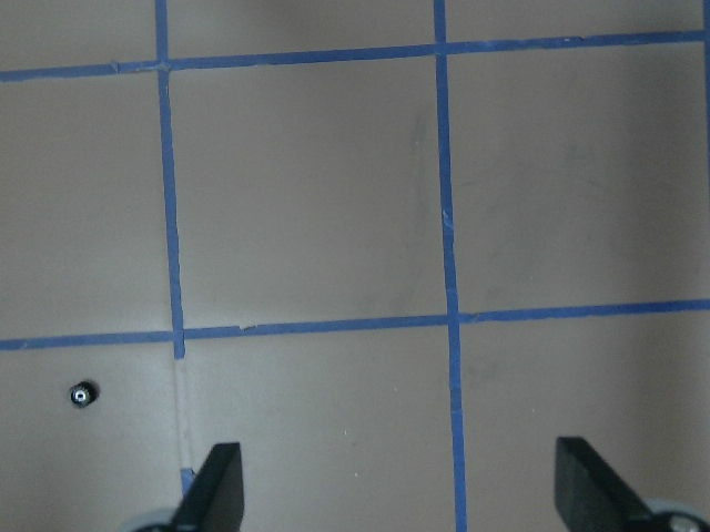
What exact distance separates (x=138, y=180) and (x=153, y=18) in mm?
141

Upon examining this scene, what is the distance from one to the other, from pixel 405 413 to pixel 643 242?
26.3cm

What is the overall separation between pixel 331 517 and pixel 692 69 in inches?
20.28

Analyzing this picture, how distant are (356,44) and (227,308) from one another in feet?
0.85

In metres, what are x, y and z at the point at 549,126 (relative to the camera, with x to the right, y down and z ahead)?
(0.169, -0.122, 0.453)

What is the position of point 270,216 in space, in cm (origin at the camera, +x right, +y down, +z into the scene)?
(-7.7, -4.4, 45.7)

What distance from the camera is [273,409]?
467 millimetres

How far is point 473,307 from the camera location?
462 millimetres

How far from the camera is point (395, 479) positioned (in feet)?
1.54

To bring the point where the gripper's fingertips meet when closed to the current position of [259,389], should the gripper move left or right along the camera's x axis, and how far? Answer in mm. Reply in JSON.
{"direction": "left", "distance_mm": 100}

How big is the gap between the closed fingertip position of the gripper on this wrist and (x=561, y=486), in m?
0.05

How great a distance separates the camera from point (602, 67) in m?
0.45

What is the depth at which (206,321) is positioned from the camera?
18.17 inches

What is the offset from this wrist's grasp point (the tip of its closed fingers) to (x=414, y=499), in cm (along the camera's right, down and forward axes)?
(4.0, 15.6, 31.2)

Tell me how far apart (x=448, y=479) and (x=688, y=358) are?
24.3 cm

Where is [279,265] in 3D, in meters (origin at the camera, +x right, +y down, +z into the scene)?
(-0.070, -0.001, 0.459)

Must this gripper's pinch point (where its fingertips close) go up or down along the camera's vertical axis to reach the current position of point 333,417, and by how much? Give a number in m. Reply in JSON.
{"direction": "down", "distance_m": 0.079}

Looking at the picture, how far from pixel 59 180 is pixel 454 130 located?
35.0 centimetres

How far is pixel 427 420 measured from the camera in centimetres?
46.8

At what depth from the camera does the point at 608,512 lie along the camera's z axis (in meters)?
0.11

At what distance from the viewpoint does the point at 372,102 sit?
45.1cm

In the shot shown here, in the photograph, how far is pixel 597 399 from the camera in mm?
467
